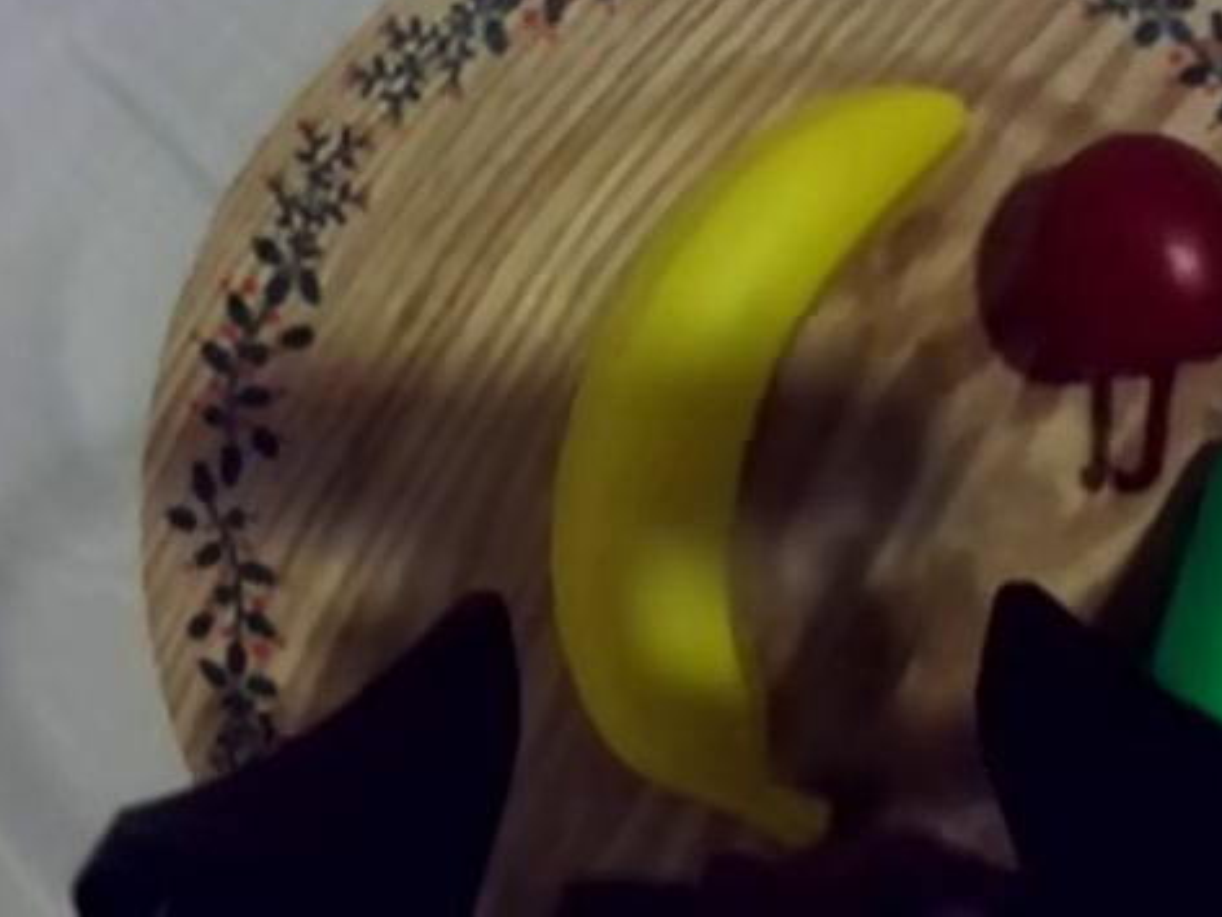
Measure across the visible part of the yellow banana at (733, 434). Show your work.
Actual size ≈ 13.8 cm
Edge pixels: (665, 782), (797, 112)
Apparent size = sqrt((797 - 665)^2 + (782 - 112)^2) = 683 px
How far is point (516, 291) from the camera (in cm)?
21.0
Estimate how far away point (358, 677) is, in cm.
20.7
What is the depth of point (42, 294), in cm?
21.0
